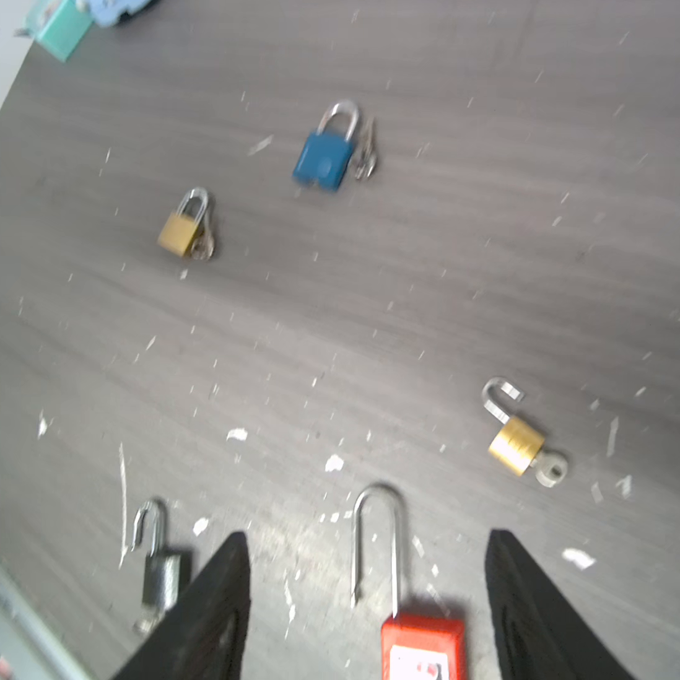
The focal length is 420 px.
1. If the robot kept only the right half of the image, would the small brass padlock at (184,236) still be visible?
no
2. If the small brass padlock at (184,236) were in the middle of the frame, which direction, left or right, would the camera turn to put the blue padlock at (321,166) there instead?
right
